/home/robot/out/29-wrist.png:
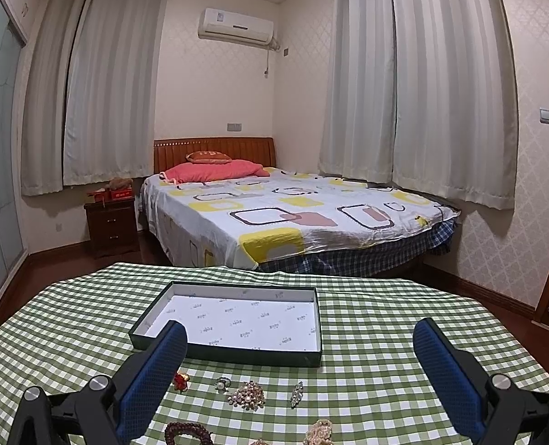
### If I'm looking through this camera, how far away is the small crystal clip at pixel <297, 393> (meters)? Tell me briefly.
It's about 0.33 m away.

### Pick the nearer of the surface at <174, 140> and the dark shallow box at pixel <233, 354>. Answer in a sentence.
The dark shallow box at pixel <233, 354> is nearer the lens.

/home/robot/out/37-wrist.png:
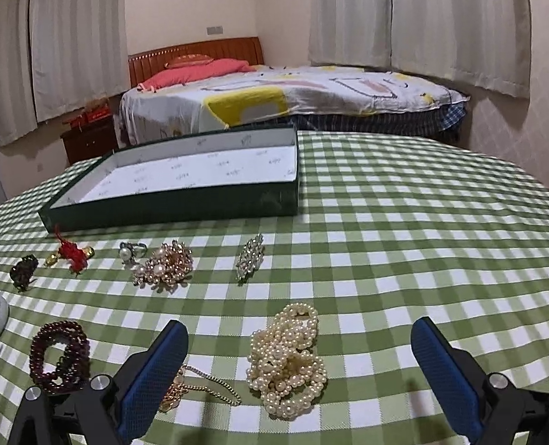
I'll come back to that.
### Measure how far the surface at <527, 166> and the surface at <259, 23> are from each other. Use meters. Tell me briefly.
Around 2.71 m.

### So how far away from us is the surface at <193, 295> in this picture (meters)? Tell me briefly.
0.18 m or so.

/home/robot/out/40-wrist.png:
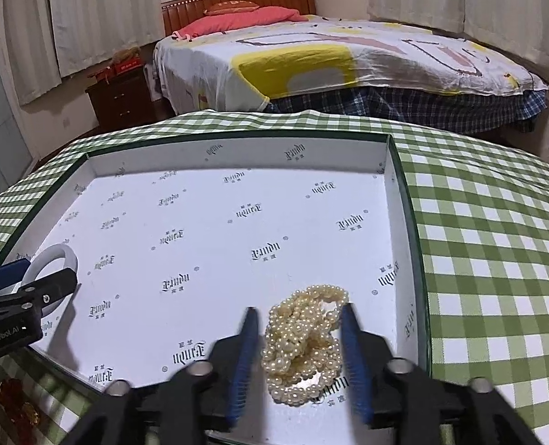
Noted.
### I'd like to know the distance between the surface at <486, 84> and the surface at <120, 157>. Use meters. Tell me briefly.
Straight line: 0.92 m.

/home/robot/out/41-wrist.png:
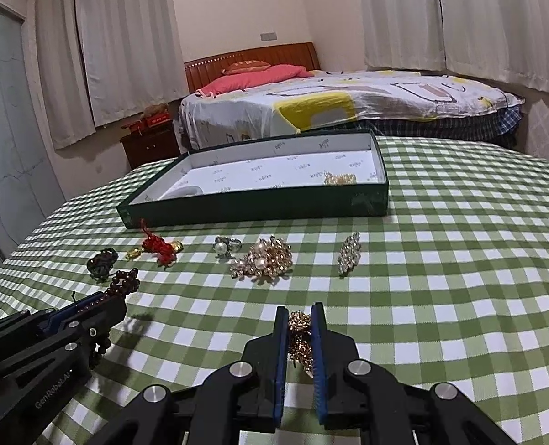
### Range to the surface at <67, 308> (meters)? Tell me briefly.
About 0.14 m.

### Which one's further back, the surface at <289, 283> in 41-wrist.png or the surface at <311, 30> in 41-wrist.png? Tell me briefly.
I think the surface at <311, 30> in 41-wrist.png.

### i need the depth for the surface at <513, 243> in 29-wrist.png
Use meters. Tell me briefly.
Its depth is about 1.17 m.

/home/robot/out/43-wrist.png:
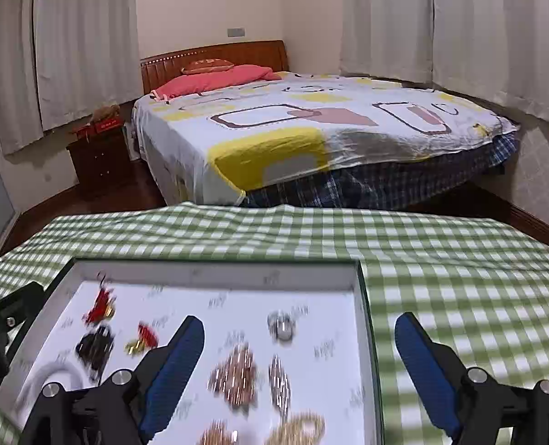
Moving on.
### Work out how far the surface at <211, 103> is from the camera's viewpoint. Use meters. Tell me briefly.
0.96 m or so.

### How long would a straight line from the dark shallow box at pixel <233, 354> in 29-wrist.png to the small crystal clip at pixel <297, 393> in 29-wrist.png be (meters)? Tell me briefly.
0.11 m

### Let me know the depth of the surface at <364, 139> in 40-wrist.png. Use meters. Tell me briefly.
Close to 0.20 m.

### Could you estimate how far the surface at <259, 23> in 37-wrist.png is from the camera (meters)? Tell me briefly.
It's 2.40 m away.

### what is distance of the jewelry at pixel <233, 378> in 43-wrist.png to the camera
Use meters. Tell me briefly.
It's roughly 0.16 m from the lens.

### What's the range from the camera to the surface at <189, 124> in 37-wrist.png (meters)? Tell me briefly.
Maybe 0.67 m.

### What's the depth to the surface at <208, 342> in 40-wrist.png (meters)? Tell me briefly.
Close to 0.13 m.

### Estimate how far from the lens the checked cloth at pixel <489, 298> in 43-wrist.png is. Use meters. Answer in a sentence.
The camera is 0.20 m from the checked cloth at pixel <489, 298> in 43-wrist.png.

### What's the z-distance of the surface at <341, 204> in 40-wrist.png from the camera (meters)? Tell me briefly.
0.19 m.

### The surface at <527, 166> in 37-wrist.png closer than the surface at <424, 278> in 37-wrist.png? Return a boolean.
False

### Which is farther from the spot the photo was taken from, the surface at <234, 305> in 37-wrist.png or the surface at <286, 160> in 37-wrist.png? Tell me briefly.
The surface at <286, 160> in 37-wrist.png is further away.

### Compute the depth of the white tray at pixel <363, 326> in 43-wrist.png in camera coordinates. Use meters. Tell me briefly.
Roughly 0.18 m.

